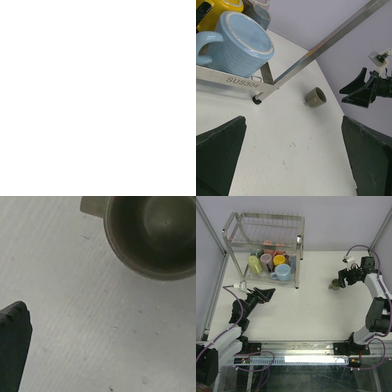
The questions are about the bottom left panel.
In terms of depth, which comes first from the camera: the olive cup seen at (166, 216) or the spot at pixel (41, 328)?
The olive cup seen at (166, 216).
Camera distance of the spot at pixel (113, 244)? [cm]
20.1 cm.
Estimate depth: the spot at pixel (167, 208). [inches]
9.2 in.
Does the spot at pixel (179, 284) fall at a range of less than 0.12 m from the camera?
No.
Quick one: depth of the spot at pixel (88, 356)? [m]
0.274 m.
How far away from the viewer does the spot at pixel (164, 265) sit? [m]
0.215 m.
